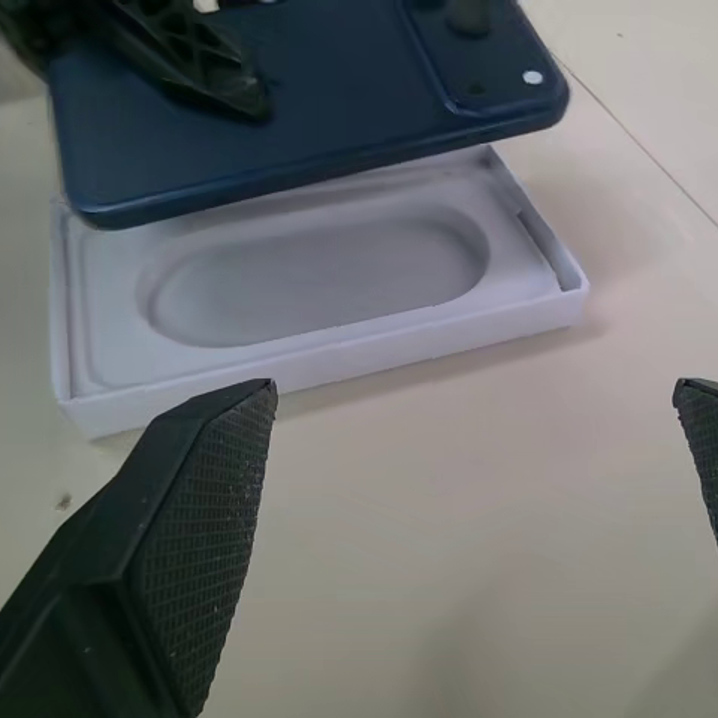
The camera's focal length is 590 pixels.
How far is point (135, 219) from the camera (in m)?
0.16
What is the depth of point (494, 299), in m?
0.22
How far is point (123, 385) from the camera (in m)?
0.19
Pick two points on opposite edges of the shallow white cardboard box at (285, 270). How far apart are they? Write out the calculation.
Real size ≈ 18.3 cm
Edge pixels: (50, 326), (537, 212)
Size in pixels = √((537 - 50)² + (326 - 212)²) = 500 px
